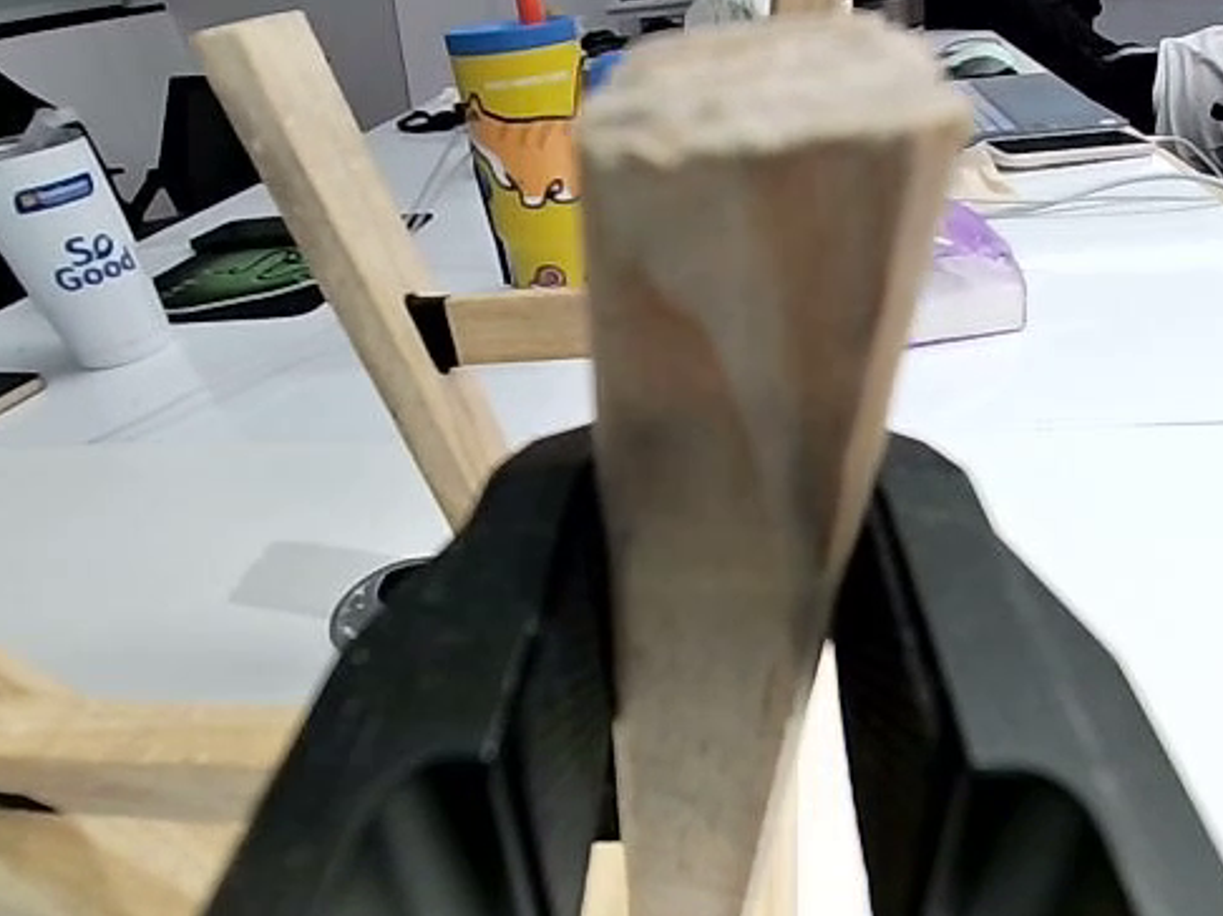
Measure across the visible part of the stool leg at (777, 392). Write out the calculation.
True size ≈ 8.5 cm
Edge pixels: (777, 18), (777, 804)
Size in the image = 804 - 18 = 786 px
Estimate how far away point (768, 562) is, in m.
0.068
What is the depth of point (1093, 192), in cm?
68.6
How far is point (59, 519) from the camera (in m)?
0.431
